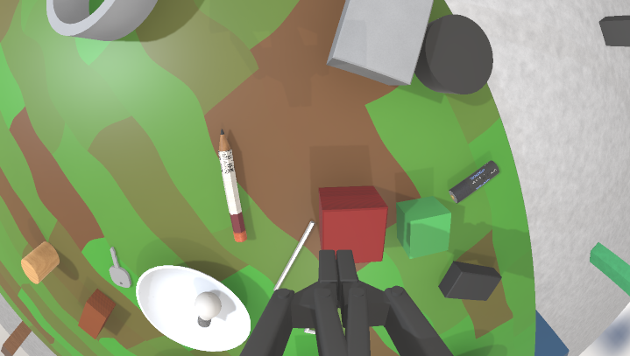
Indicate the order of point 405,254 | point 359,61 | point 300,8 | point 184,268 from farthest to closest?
point 405,254 → point 184,268 → point 300,8 → point 359,61

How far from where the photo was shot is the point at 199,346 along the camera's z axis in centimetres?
24.8

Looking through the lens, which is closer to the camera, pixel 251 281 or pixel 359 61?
pixel 359 61

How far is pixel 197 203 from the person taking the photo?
0.707ft

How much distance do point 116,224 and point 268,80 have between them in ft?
0.67

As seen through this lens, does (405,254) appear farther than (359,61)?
Yes

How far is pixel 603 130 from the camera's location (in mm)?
942

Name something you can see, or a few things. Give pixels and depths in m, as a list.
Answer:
- battery [474,181]: 0.207 m
- block [353,221]: 0.177 m
- pencil [231,189]: 0.202 m
- cap [455,56]: 0.158 m
- cube [422,226]: 0.192 m
- bulb [207,308]: 0.217 m

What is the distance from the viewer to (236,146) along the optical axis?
0.20m

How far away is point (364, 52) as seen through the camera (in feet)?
0.47

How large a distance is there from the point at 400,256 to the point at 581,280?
95.33 inches

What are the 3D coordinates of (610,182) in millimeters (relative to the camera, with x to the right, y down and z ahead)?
(1975, 6, 1054)

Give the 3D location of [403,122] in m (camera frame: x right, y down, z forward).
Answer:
(0.069, -0.043, 0.202)

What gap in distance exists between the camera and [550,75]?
855mm

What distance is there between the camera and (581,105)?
897mm

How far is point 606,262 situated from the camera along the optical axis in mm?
1047

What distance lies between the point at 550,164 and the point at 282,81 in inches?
56.16

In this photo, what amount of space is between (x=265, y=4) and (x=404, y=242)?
214mm
